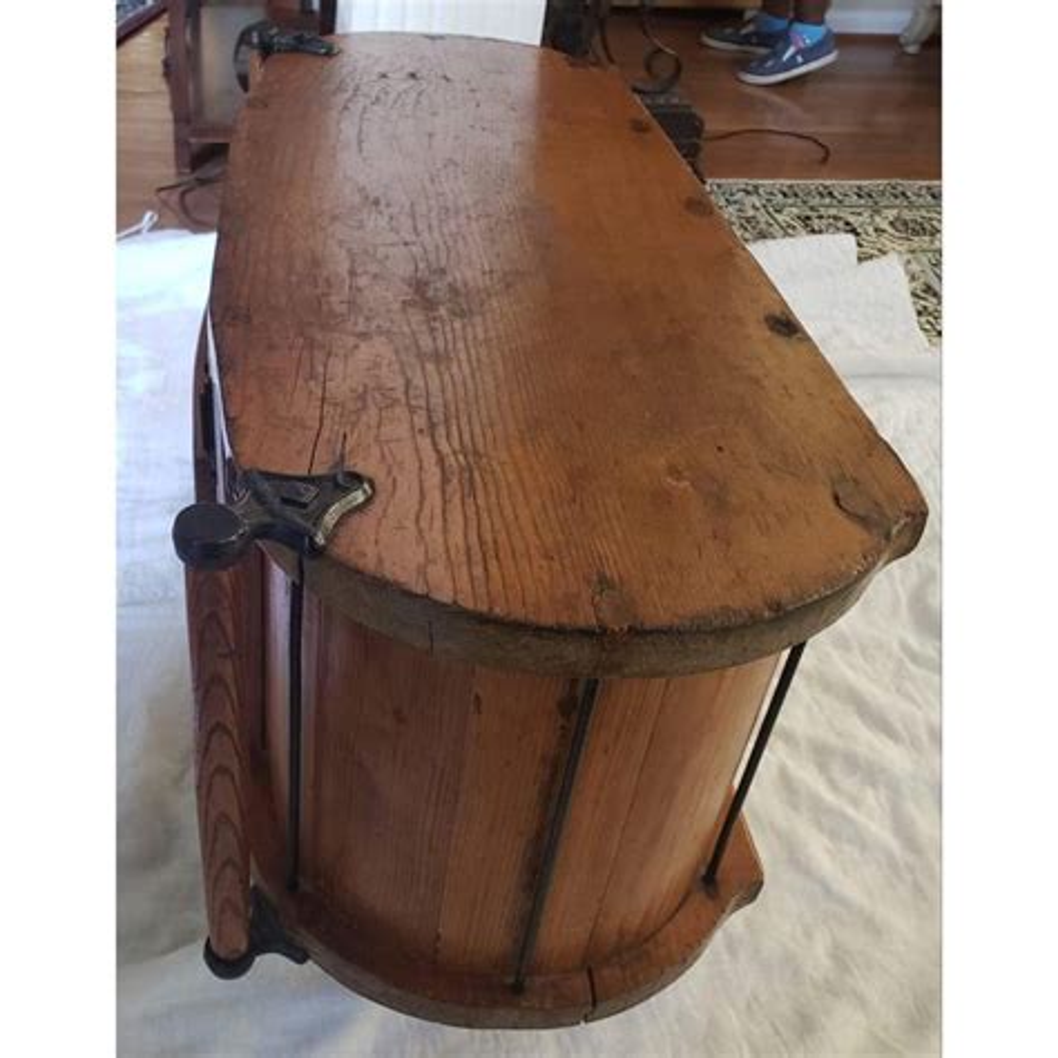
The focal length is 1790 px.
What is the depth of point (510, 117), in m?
1.908
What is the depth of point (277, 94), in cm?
190.8
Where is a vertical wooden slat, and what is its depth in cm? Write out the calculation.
Location: (222, 742)
Opposite edges: (222, 572), (226, 956)
Size in the image = √((226 − 222)² + (956 − 572)²) = 384 px
True size ≈ 30.0 cm
Depth = focal length × true size ÷ size in the image = 1790 × 30.0 ÷ 384 = 139.8 cm
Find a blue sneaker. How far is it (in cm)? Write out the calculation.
Location: (791, 59)
Opposite edges: (739, 79), (835, 43)
Size in the image = √((835 − 739)² + (79 − 43)²) = 103 px
True size ≈ 24.0 cm
Depth = focal length × true size ÷ size in the image = 1790 × 24.0 ÷ 103 = 417.1 cm
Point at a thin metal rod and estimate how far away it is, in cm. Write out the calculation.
Location: (295, 737)
Opposite edges: (291, 889), (300, 559)
Size in the image = √((300 − 291)² + (889 − 559)²) = 330 px
True size ≈ 27.3 cm
Depth = focal length × true size ÷ size in the image = 1790 × 27.3 ÷ 330 = 148.1 cm
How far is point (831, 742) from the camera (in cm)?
195.5
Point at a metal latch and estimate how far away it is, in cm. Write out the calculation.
Location: (268, 516)
Opposite edges: (172, 541), (373, 487)
Size in the image = √((373 − 172)² + (541 − 487)²) = 208 px
True size ≈ 14.6 cm
Depth = focal length × true size ÷ size in the image = 1790 × 14.6 ÷ 208 = 125.6 cm
